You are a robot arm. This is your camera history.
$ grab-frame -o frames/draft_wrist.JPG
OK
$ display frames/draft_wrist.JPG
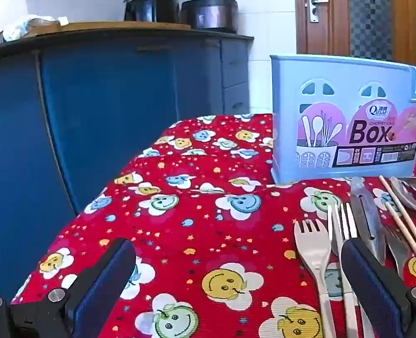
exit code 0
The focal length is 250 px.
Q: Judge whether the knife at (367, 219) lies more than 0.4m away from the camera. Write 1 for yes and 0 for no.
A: 0
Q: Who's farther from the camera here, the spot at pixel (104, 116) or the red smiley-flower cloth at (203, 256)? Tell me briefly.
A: The spot at pixel (104, 116) lies farther out.
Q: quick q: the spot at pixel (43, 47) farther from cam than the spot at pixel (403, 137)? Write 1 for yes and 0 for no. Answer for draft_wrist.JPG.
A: 1
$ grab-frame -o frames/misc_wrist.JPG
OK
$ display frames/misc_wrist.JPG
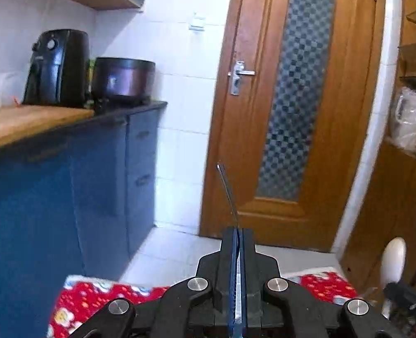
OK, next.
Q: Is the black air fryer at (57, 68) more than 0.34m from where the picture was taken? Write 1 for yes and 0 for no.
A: 1
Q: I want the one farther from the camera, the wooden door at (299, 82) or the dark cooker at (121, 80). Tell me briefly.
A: I think the wooden door.
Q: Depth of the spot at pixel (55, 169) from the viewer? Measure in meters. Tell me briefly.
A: It's 0.595m away.
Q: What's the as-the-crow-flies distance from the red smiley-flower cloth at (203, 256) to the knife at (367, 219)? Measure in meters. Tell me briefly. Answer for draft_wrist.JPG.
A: It comes to 0.136m.
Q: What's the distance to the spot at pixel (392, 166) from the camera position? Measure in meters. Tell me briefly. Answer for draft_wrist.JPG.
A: It's about 0.240m away.
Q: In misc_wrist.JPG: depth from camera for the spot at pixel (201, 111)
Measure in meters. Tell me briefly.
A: Its depth is about 1.360m.
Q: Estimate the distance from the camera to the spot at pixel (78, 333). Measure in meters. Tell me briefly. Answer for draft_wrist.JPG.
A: Somewhere near 0.059m.
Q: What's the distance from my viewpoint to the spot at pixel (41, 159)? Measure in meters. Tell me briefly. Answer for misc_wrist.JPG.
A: Somewhere near 0.534m.
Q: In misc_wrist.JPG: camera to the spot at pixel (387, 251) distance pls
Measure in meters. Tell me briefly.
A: I'd estimate 0.197m.
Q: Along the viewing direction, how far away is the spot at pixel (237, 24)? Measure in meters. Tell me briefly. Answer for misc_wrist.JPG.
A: That's 1.165m.
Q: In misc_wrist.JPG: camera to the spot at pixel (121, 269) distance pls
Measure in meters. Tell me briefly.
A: About 1.138m.
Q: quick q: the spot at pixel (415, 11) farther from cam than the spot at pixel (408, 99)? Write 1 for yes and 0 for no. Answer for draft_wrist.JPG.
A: 1
